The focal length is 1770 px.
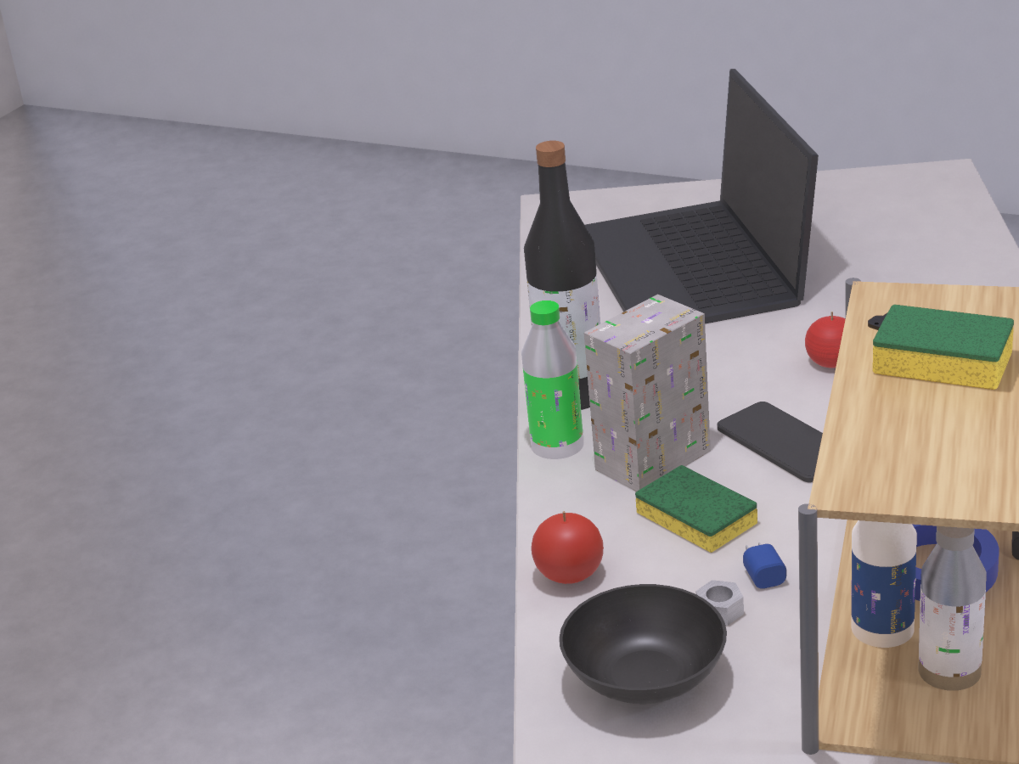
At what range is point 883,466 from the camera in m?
1.383

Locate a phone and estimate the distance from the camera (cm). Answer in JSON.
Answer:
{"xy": [775, 438], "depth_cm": 185.9}

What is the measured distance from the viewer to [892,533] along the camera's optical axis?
1501 mm

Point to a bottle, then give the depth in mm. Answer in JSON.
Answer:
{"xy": [952, 611], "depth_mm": 1456}

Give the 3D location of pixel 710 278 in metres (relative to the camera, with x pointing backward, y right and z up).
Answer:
(-2.176, 0.247, 0.128)

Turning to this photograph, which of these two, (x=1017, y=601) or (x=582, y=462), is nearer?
(x=1017, y=601)

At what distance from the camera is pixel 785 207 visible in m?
2.119

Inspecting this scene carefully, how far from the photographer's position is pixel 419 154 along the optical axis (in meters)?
5.063

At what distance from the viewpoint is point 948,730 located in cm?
145.7

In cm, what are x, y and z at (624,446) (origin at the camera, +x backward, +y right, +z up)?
(-179.5, 11.7, -6.6)

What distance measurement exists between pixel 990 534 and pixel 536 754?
18.97 inches

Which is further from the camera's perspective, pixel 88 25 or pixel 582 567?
pixel 88 25

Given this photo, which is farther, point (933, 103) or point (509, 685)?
point (933, 103)

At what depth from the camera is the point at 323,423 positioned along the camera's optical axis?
3832 millimetres

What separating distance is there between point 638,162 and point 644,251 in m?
2.583

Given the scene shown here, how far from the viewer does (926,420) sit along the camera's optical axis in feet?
4.703

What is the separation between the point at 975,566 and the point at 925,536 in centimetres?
22.4

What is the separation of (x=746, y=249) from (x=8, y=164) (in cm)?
359.1

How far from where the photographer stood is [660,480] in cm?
178.0
